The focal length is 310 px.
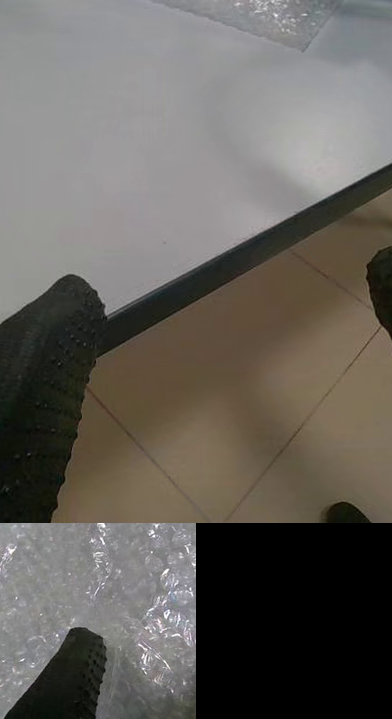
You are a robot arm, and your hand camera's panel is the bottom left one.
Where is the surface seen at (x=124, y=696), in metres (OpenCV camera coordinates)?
(0.009, 0.025, 0.104)

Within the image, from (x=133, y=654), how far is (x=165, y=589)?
0.026m

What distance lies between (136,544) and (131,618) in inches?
1.14

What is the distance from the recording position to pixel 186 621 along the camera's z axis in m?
0.104

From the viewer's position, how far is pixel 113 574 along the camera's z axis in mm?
120

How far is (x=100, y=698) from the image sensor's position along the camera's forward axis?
10.8cm

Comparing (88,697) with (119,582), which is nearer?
(88,697)

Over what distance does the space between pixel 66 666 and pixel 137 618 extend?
41mm

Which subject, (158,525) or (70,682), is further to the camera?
(158,525)

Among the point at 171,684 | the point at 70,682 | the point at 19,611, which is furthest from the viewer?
the point at 19,611

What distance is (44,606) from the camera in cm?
13.2

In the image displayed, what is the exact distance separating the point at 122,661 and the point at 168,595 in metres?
0.028

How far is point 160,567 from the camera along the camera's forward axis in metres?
0.111

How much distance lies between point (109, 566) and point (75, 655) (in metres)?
0.051

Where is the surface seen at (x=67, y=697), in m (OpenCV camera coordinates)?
(-0.006, 0.016, 0.069)

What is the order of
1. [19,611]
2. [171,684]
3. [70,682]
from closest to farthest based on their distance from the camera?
1. [70,682]
2. [171,684]
3. [19,611]

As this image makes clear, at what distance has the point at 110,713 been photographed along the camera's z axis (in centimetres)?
10.5

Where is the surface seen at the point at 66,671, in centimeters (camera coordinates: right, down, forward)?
(-0.7, 1.2, 7.6)

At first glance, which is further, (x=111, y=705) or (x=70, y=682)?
(x=111, y=705)

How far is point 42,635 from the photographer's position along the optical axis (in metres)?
0.128

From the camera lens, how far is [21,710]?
0.067 meters

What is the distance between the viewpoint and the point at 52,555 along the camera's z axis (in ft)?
0.451

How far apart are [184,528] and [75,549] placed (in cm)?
4.6
